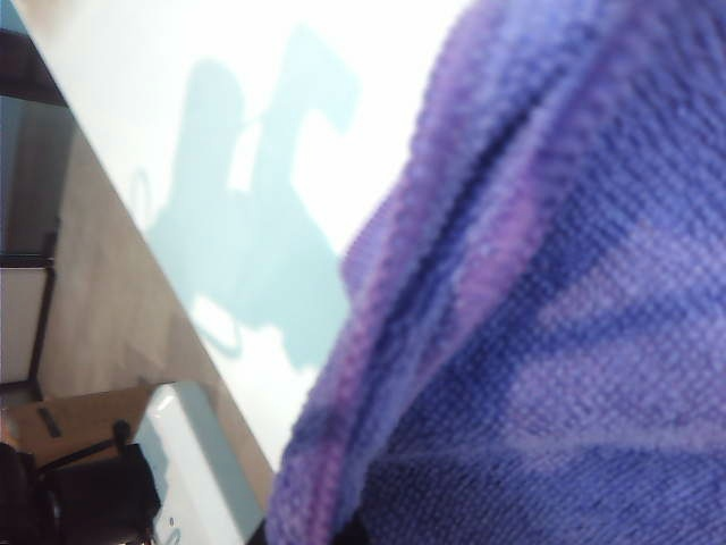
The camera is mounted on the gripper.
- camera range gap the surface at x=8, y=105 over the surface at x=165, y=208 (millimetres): 2277
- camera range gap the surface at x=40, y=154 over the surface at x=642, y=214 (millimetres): 2595
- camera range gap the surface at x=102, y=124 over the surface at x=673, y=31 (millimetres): 295
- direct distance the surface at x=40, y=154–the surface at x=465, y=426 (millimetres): 3196
